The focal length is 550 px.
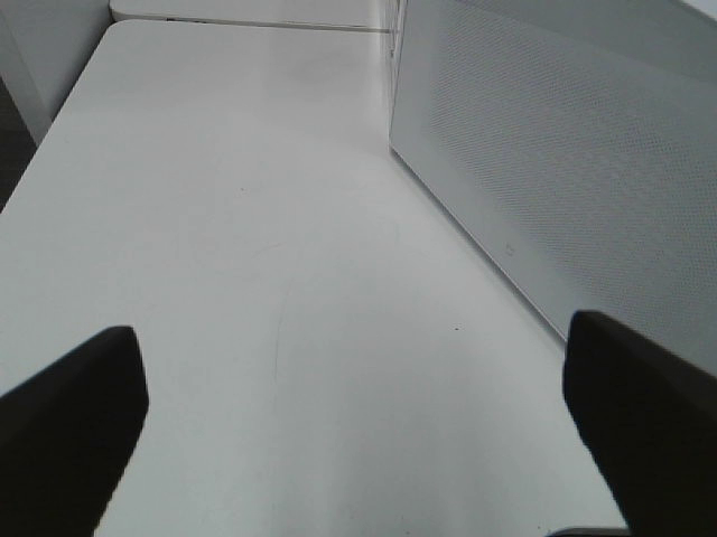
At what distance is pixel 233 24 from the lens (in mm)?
698

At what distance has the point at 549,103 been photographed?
342 millimetres

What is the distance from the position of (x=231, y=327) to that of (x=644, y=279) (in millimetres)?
279

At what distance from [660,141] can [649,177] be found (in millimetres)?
21

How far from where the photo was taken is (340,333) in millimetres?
415

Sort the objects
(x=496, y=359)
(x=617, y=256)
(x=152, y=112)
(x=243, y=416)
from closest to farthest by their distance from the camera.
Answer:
(x=617, y=256) → (x=243, y=416) → (x=496, y=359) → (x=152, y=112)

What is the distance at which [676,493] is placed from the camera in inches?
3.45

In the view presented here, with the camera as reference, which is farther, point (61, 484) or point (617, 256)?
point (617, 256)

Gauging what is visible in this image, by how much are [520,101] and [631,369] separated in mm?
294

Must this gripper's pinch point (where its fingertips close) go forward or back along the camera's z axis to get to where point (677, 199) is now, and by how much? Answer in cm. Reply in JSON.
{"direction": "forward", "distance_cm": 16.6}

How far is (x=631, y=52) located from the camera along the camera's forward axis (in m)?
0.280

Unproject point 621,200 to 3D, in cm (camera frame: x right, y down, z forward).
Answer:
(15.1, -2.5, 31.9)

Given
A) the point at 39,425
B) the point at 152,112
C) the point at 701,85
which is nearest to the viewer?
the point at 39,425

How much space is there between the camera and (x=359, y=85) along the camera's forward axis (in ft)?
2.053

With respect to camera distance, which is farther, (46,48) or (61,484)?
(46,48)

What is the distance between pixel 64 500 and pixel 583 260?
0.337m

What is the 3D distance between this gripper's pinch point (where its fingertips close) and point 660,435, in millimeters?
58

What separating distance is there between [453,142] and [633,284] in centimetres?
17.9

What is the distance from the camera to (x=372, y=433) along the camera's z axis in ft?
1.204

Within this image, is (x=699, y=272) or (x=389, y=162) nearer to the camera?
(x=699, y=272)

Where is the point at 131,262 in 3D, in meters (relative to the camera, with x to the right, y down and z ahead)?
(-0.182, 0.015, 0.449)

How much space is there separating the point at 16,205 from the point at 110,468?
46.0 cm

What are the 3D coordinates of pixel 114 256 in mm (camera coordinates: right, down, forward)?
(-197, 10, 453)

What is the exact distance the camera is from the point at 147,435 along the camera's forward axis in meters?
0.359

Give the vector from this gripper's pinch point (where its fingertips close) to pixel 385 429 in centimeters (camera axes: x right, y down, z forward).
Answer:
(2.0, 9.2, 24.8)

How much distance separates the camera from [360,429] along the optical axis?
368 mm

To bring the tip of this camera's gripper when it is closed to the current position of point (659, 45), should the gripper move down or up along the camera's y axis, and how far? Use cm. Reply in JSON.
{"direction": "up", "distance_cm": 12.6}
